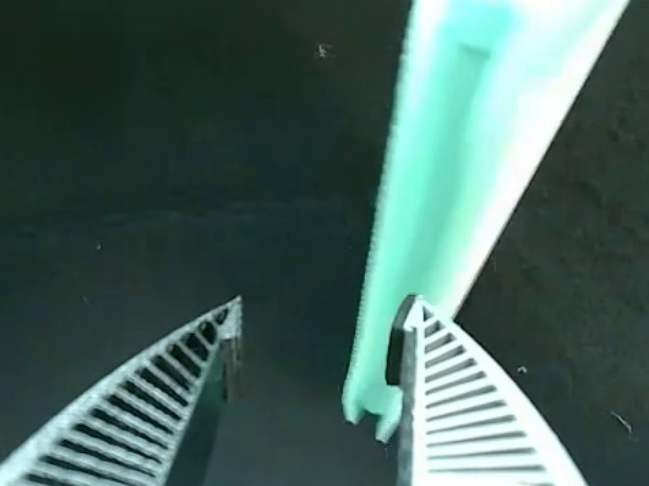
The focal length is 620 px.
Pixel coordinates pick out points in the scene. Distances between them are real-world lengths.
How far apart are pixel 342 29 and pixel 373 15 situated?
0.061 feet

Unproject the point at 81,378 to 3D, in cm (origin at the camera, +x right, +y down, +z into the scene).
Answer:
(-11.8, 6.6, 29.7)

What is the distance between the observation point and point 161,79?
1.086 ft

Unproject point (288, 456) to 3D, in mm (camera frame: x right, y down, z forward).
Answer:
(-17, 100, 295)

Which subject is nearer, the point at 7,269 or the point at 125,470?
the point at 125,470

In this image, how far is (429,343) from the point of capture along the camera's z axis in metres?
0.118

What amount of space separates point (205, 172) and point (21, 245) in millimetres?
101

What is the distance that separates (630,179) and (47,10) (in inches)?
12.75

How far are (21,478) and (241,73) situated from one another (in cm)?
27.9

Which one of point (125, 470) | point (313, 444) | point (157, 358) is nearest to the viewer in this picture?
point (125, 470)

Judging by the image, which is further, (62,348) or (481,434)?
(62,348)

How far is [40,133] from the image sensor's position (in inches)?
12.73

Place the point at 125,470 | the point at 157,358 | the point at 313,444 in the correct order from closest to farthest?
the point at 125,470, the point at 157,358, the point at 313,444

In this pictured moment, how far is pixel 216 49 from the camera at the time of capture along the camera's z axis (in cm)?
33.5

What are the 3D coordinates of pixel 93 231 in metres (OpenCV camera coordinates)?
(-0.119, -0.006, 0.313)

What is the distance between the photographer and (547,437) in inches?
3.74

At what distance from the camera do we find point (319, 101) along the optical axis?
329mm

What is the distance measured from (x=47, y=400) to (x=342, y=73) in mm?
223

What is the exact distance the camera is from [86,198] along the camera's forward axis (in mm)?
317

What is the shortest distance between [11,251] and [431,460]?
0.282 metres

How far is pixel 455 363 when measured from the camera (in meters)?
0.112

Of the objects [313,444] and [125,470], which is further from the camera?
[313,444]

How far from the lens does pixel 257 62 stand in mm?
334
